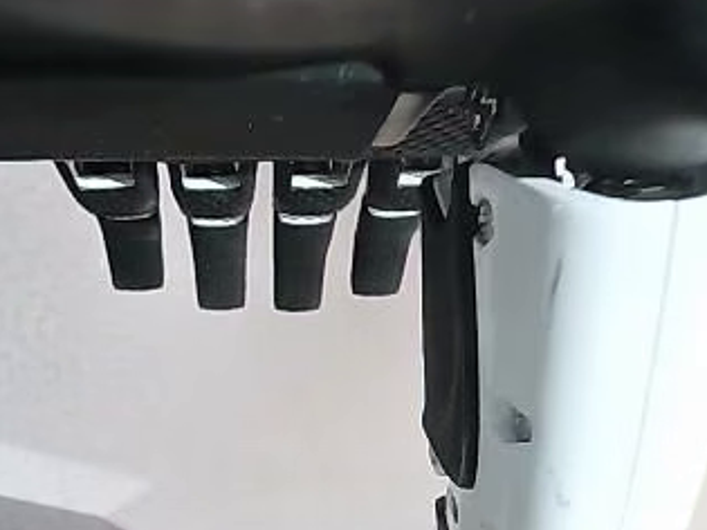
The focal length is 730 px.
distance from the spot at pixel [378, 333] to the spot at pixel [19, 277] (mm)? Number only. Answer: 528
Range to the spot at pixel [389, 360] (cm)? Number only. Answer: 102.9
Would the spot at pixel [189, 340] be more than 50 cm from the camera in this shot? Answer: yes
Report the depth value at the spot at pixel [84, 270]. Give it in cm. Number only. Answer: 64.7
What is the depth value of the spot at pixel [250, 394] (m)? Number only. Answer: 0.812
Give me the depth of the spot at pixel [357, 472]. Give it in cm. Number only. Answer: 96.7
